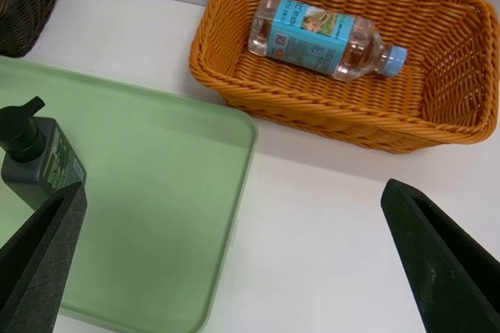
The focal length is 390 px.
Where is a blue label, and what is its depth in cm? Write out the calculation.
Pixel: (311, 30)
Endpoints: (272, 24), (345, 47)
Apparent size = sqrt((345 - 272)^2 + (47 - 24)^2) = 77 px
Real size ≈ 8.3 cm
Distance = focal length * real size / apparent size = 390 * 8.3 / 77 = 42.0 cm
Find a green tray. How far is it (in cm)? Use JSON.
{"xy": [162, 143], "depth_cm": 44.6}
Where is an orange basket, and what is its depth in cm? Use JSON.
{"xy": [427, 107], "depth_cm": 44.1}
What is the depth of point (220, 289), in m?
0.384
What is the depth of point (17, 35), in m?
0.463
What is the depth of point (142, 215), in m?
0.413
